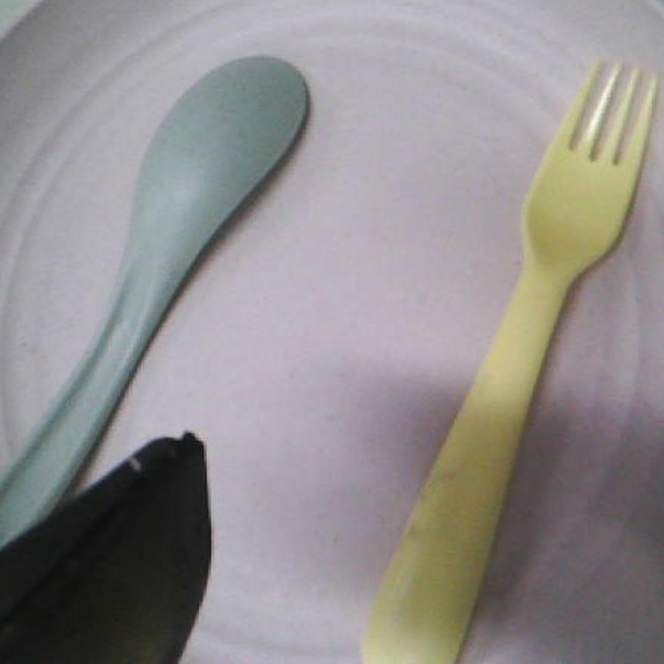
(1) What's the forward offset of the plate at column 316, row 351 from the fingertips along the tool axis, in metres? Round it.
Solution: 0.08
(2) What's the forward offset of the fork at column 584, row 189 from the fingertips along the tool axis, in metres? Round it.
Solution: 0.09
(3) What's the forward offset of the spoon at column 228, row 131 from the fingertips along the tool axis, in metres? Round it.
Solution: 0.10
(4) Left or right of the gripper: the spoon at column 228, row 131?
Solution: left
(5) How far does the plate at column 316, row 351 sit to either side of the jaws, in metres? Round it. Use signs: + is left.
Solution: 0.03
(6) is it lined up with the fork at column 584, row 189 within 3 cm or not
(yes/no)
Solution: No
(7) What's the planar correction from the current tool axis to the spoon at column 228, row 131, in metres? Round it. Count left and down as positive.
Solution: (0.06, -0.04)
